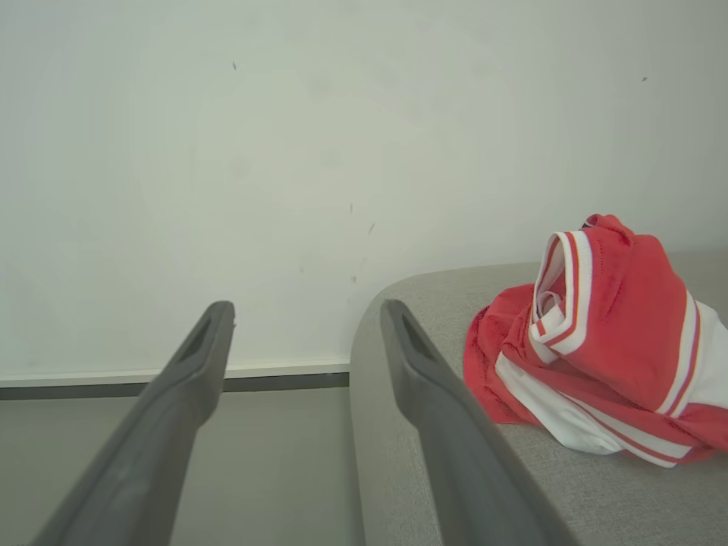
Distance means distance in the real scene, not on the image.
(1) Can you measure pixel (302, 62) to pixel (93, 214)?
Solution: About 15.6 in.
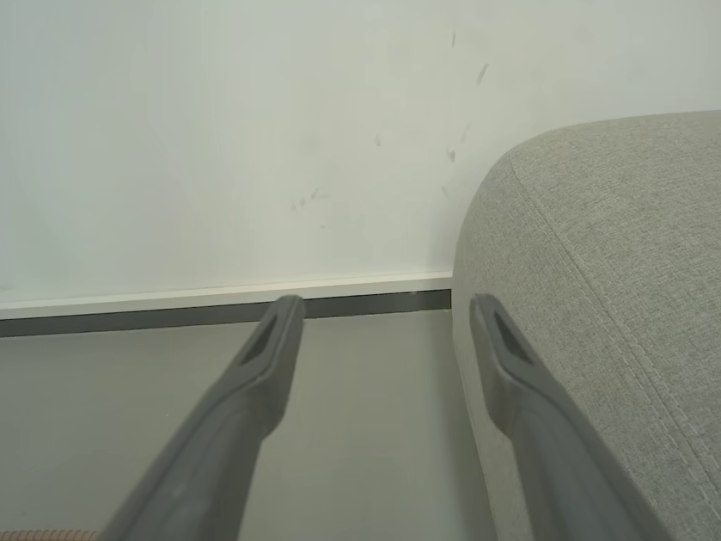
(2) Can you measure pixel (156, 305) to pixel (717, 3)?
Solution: About 30.9 in.
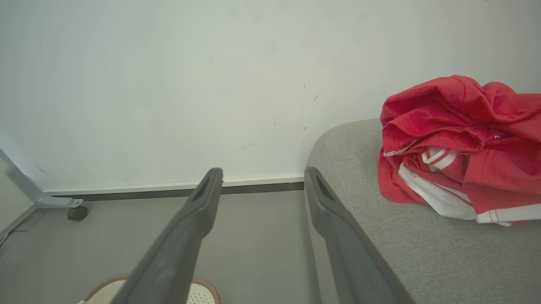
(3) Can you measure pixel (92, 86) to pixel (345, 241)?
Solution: About 30.2 in.
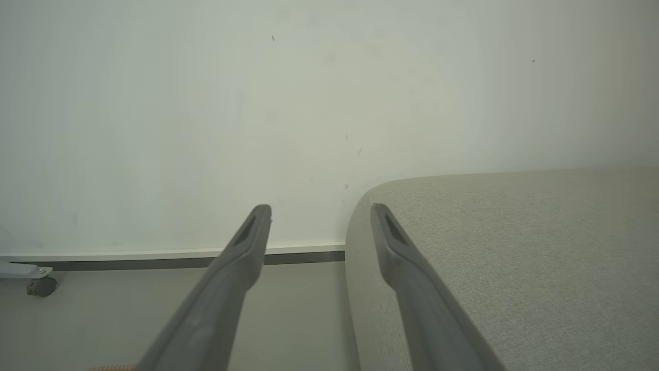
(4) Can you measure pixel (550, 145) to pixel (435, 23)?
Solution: About 16.8 in.
